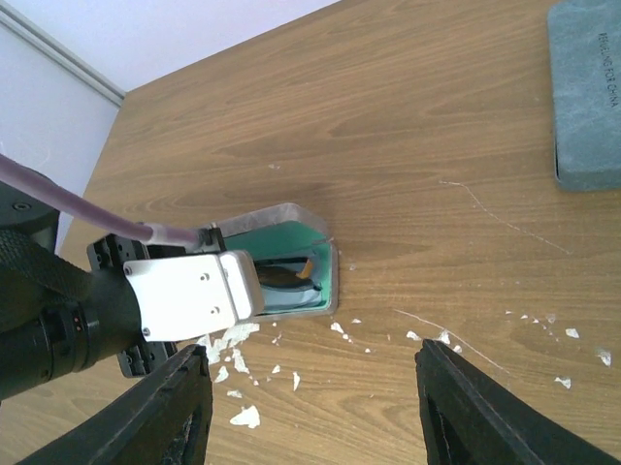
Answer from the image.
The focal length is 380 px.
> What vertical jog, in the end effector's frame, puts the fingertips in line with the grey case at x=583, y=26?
Up: 3.4 inches.
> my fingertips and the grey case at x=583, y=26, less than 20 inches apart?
Yes.
